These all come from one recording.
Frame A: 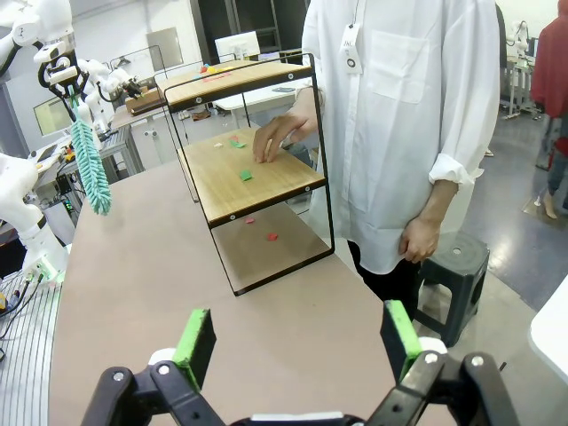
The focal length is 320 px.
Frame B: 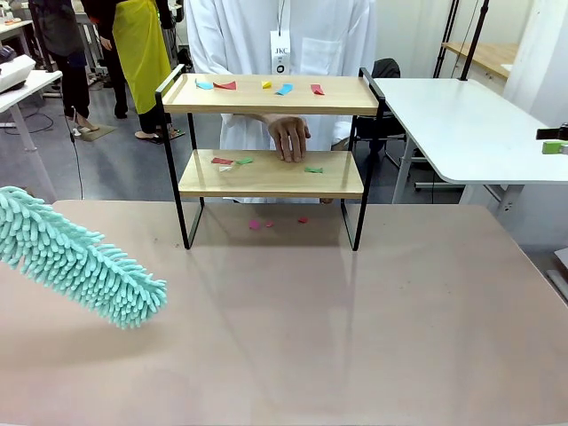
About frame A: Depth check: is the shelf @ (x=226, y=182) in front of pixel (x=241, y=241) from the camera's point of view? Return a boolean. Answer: True
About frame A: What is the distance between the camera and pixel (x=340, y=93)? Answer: 660 mm
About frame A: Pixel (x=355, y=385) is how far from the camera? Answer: 379 mm
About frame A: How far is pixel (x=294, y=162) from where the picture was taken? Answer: 584 mm
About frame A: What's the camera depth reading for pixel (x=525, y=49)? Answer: 2931 mm
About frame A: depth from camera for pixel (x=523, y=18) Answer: 2756 mm
